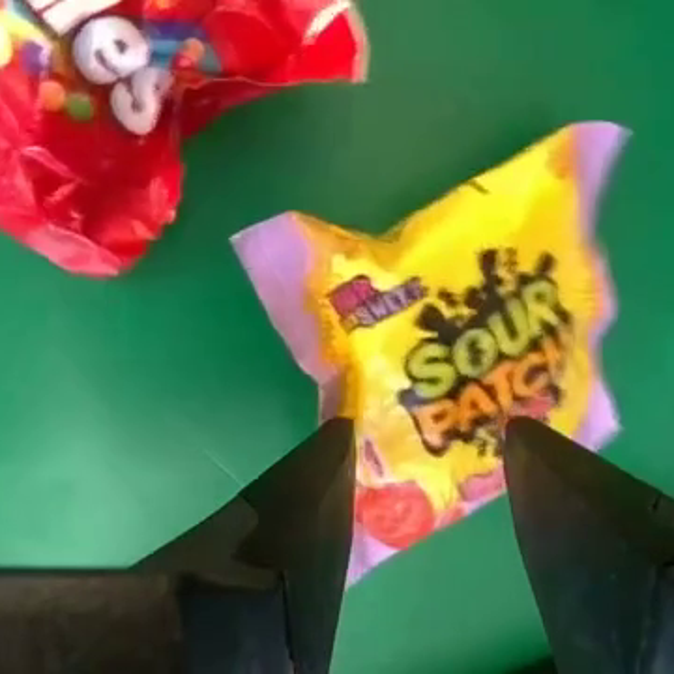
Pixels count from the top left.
Sorting detections by x descending, would the yellow Sour Patch packet near [472, 356] come before or after an object sitting exactly at the image centre?
Before.
Between the yellow Sour Patch packet near [472, 356] and the red packet near [100, 113], which would max() with key set to pixel x return, the yellow Sour Patch packet near [472, 356] or the red packet near [100, 113]?
The yellow Sour Patch packet.
If a gradient fades the image to black at its bottom edge, which of the red packet near [100, 113] or the yellow Sour Patch packet near [472, 356] would be dimmed more?
The yellow Sour Patch packet.
